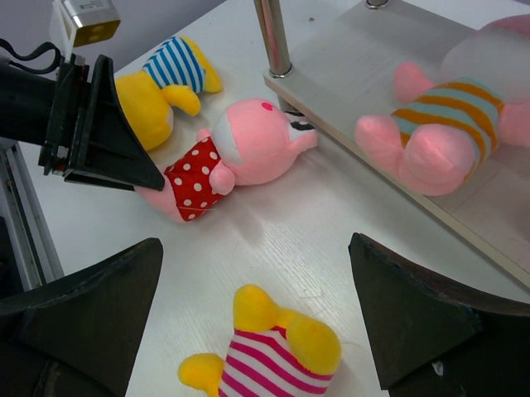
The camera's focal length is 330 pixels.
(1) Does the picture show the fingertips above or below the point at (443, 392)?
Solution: above
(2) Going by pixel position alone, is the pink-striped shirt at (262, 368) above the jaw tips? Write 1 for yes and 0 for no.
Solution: 0
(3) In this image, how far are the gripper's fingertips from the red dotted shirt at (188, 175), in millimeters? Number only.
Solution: 202
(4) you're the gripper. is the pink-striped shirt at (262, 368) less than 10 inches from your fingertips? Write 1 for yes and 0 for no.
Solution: 1
